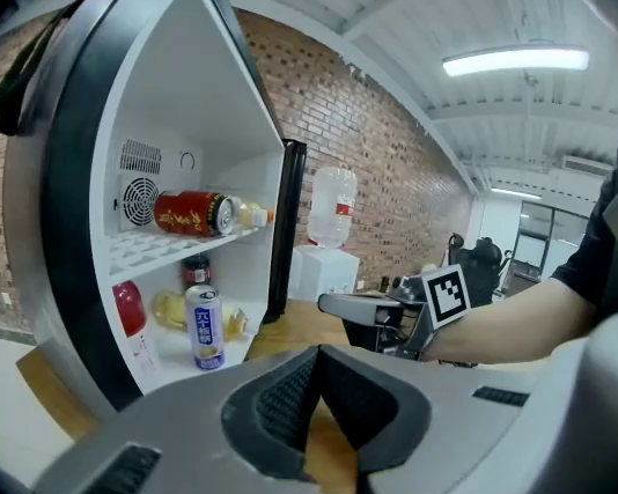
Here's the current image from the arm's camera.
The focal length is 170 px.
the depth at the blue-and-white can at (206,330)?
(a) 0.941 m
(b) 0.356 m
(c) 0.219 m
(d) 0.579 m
(c)
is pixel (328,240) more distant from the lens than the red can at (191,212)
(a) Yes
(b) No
(a)
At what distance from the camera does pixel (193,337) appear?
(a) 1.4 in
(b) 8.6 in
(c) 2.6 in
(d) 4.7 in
(b)
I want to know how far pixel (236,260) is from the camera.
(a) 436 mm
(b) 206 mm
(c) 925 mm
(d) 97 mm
(a)
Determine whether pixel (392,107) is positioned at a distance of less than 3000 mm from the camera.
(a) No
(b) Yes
(b)
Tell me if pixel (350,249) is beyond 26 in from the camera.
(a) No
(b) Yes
(b)
